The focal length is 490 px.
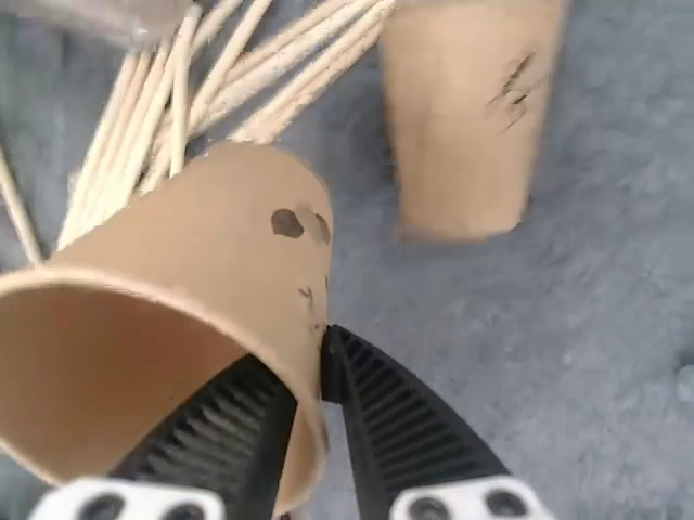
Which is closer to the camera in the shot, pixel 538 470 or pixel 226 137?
pixel 226 137

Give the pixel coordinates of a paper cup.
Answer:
(164, 326)

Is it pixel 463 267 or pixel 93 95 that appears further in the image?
pixel 463 267

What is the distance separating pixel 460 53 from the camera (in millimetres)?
180

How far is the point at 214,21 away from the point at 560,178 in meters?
0.19

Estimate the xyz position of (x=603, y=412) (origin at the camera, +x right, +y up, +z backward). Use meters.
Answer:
(0.148, -0.091, -0.295)

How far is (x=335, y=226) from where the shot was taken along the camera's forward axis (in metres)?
0.26

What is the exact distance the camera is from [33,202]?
0.781ft

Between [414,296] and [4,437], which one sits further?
[414,296]

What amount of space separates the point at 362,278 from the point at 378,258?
14 mm

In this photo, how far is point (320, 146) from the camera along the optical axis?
248 mm

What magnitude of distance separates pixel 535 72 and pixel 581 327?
0.16 metres

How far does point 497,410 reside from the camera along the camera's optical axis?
287mm

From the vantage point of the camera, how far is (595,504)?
30.6 centimetres

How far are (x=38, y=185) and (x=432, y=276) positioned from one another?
7.96 inches

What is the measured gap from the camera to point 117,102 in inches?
9.08

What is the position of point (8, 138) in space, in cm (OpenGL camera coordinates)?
(-16.6, 5.8, -23.1)

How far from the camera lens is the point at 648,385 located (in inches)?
11.59
